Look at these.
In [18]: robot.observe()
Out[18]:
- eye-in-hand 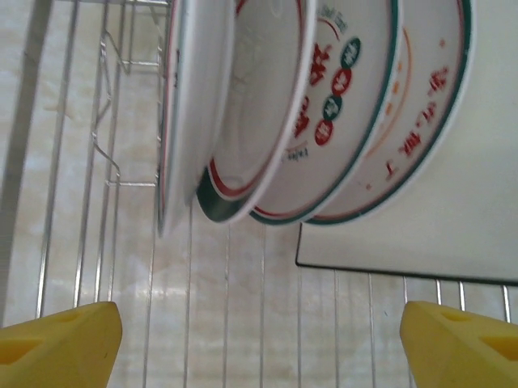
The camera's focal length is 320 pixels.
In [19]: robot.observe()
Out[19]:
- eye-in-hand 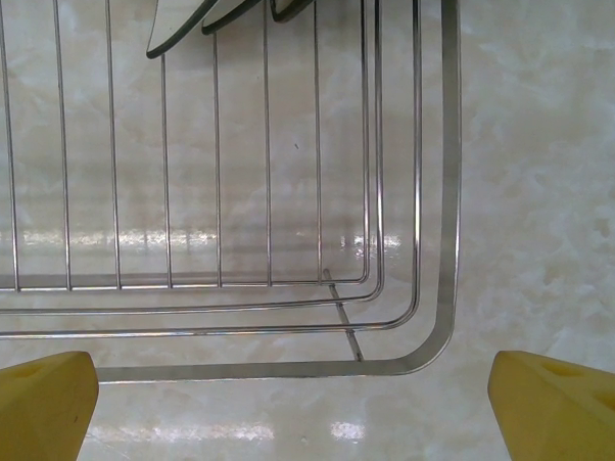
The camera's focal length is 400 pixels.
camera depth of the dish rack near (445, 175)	0.161 meters
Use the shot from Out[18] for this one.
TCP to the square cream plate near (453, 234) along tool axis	0.063 meters
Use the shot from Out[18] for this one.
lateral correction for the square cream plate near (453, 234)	Right: 0.096 meters
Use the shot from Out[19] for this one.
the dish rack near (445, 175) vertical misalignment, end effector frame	Up: 0.018 meters
